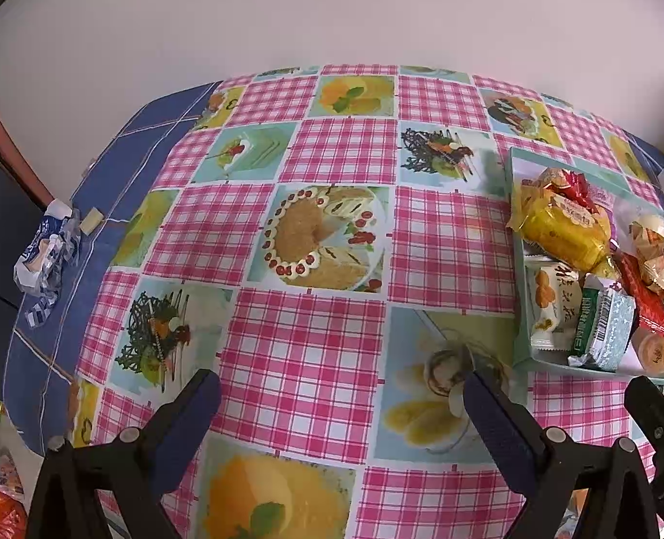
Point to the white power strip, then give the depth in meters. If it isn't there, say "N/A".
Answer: N/A
At which pixel can you see the smooth plastic tablecloth, and how far away, in meters? If it isn't there, say "N/A".
Answer: column 303, row 343, 0.217 m
